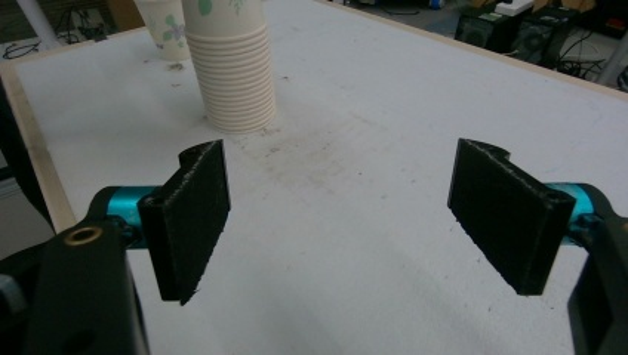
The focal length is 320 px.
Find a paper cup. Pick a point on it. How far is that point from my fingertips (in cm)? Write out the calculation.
Where the fingertips would meet: pixel (339, 195), depth ~ 11.2 cm
Paper cup: pixel (216, 18), depth ~ 25.2 cm
Ahead = object depth - fingertip depth = 25.2 - 11.2 = 14.0 cm
Right of the fingertips ~ -8.5 cm
Down from the fingertips ~ -13.1 cm
Total distance = sqrt(ahead**2 + right**2 + down**2) = sqrt(14.0**2 + (-8.5)**2 + (-13.1)**2) = 21.0 cm
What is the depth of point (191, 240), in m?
0.083
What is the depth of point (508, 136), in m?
0.310
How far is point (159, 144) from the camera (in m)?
0.312
